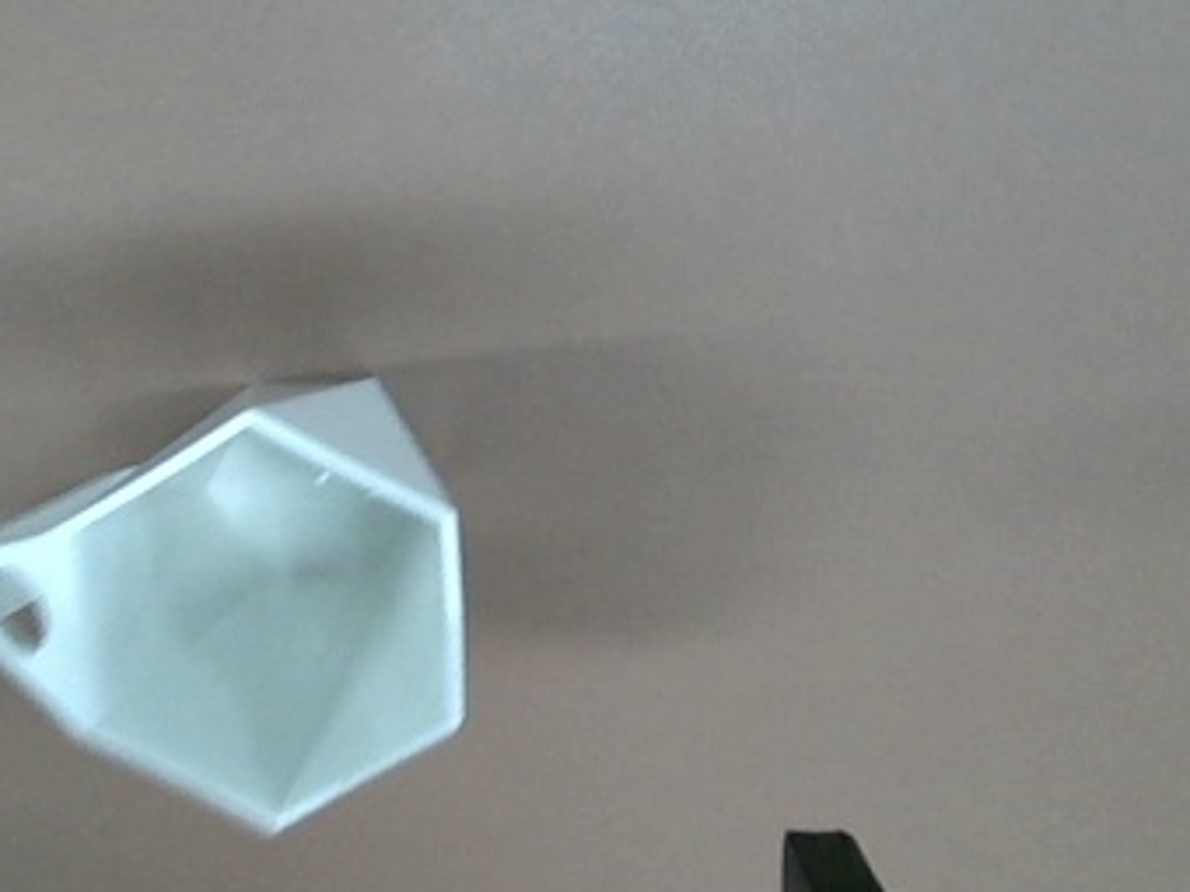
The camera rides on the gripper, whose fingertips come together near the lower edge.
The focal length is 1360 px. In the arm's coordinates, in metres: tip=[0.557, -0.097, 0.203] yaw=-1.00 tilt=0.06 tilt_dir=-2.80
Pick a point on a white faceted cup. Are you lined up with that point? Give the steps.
White faceted cup: at (267, 575)
Where the gripper would land: (437, 458)
Gap right in the image ≈ -0.046 m
Gap up in the image ≈ -0.031 m
Image right, in the arm's axes = (cos(yaw), sin(yaw)) = (cos(-1.00), sin(-1.00)) = (0.540, -0.841)
Image up, in the arm's axes = (-sin(yaw), cos(yaw)) = (0.841, 0.540)
Move = gap right × image right + gap up × image up = -0.046 × (0.540, -0.841) + (-0.031) × (0.841, 0.540) = (-0.051, 0.022) m
Target = tip + move = (0.557, -0.097) + (-0.051, 0.022) = (0.506, -0.075) m
Distance to move = √((-0.051)² + 0.022²) = 0.056 m
Lined up (within 0.02 m)? 0.056 ≥ 0.02, so no
